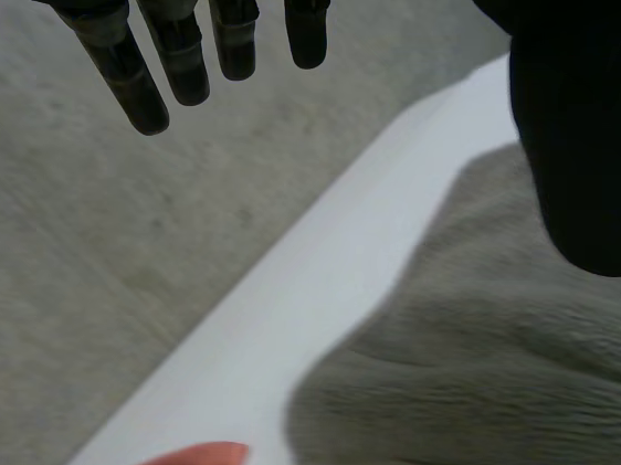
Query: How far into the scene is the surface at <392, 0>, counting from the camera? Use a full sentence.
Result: Along the camera's viewing axis, the surface at <392, 0> is 93.6cm out.
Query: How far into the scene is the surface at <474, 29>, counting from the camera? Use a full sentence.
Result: Along the camera's viewing axis, the surface at <474, 29> is 108.0cm out.
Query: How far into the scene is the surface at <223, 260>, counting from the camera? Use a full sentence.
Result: Along the camera's viewing axis, the surface at <223, 260> is 67.9cm out.
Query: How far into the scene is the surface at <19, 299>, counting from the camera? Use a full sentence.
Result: Along the camera's viewing axis, the surface at <19, 299> is 53.7cm out.
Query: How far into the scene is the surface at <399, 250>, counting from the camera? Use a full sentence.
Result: Along the camera's viewing axis, the surface at <399, 250> is 40.6cm out.
